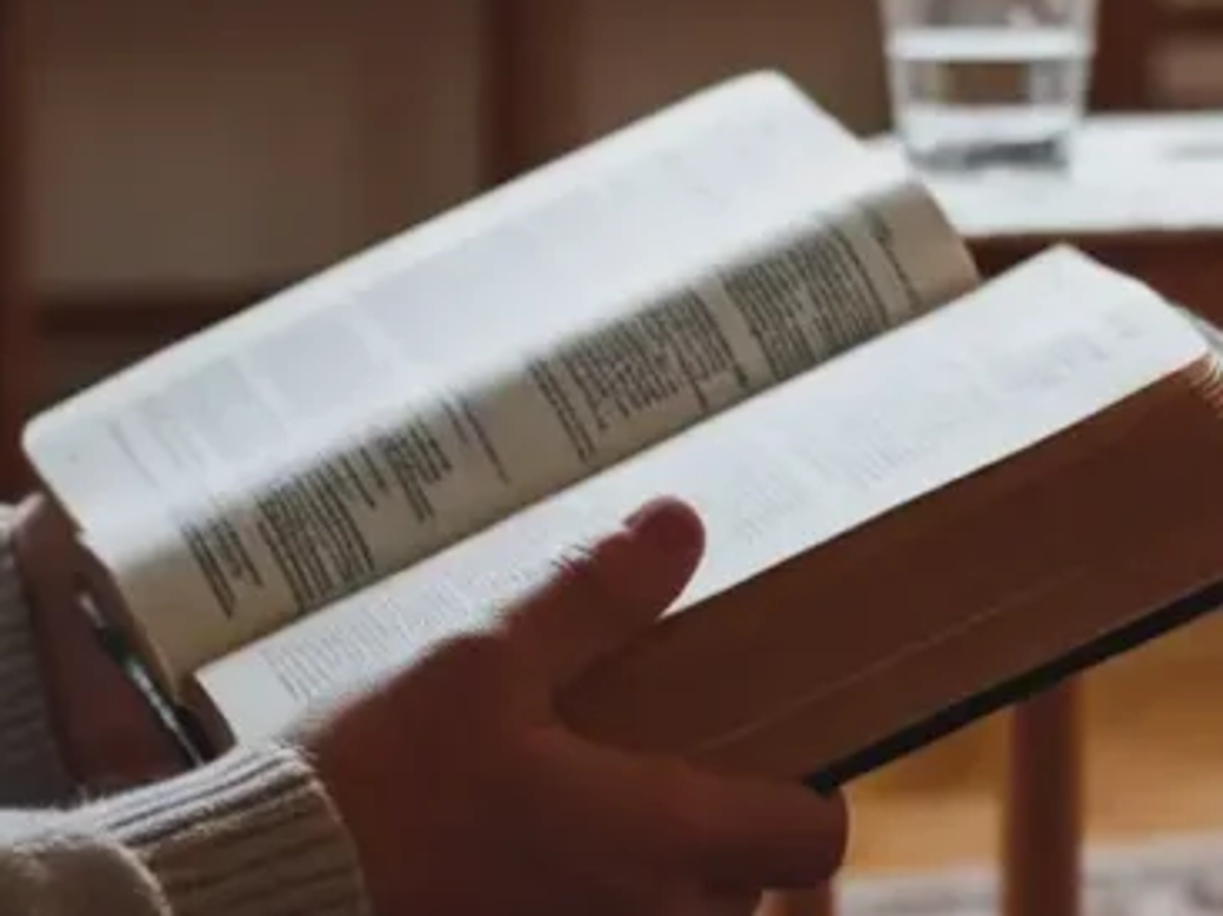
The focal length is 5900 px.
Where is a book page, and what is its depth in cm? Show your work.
Position in the image: (766, 469)
Opposite edges: (212, 697), (1171, 305)
Size in the image = √((1171 - 212)² + (697 - 305)²) = 1036 px
Actual size ≈ 23.9 cm
Distance = focal length × actual size / size in the image = 5900 × 23.9 / 1036 = 136.1 cm
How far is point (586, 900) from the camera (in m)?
1.21
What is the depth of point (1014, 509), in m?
1.31
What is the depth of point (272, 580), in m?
1.39
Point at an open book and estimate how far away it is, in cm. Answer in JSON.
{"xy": [716, 396], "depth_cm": 144.2}
